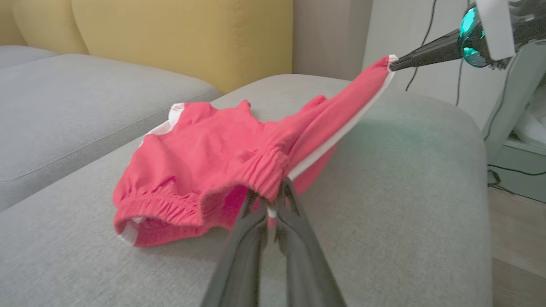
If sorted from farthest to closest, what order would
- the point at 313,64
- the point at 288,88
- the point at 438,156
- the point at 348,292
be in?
the point at 313,64
the point at 288,88
the point at 438,156
the point at 348,292

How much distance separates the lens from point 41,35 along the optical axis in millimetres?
1492

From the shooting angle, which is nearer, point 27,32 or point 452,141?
point 452,141

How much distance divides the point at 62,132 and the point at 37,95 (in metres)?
0.280

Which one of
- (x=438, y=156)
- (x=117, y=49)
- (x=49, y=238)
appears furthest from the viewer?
(x=117, y=49)

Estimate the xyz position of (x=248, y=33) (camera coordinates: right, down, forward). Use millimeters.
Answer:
(-70, -338, 671)

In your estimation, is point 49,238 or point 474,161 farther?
point 474,161

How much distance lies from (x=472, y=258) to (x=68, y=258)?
372mm

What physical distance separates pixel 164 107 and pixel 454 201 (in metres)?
0.594

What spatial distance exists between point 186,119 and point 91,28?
1155mm

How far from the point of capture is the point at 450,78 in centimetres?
88.8

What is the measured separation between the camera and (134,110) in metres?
0.542

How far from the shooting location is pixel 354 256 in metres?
0.201

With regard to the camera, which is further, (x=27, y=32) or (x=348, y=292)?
(x=27, y=32)

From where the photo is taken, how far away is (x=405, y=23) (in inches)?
34.80

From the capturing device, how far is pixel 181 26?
73.2 centimetres

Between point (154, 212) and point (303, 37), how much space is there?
0.860 metres

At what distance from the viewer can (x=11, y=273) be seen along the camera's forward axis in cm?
18.5

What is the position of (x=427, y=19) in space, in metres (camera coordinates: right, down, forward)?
(0.554, -0.482, 0.842)

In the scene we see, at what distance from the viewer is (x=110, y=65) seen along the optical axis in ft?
2.807

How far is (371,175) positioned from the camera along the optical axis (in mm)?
284

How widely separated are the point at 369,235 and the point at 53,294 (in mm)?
271

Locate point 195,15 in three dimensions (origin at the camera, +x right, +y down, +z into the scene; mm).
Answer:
(-222, -399, 682)
